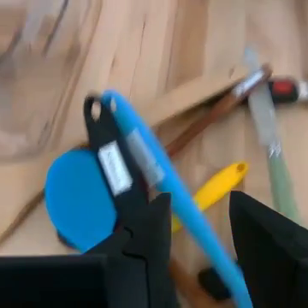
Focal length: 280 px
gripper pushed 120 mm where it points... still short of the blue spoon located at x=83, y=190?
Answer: no
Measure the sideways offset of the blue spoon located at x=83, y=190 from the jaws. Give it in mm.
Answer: That's 72 mm to the left.
